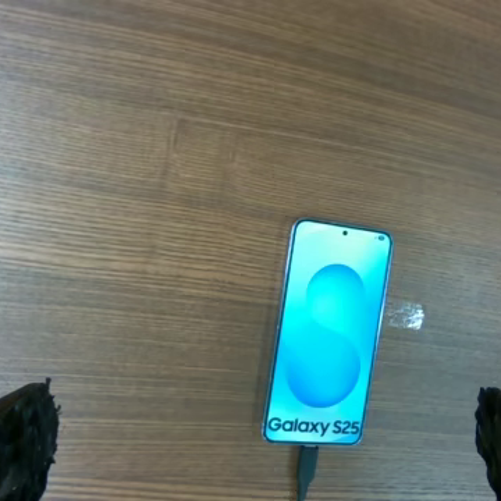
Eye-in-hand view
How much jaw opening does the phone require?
69 mm
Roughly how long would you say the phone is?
145 mm
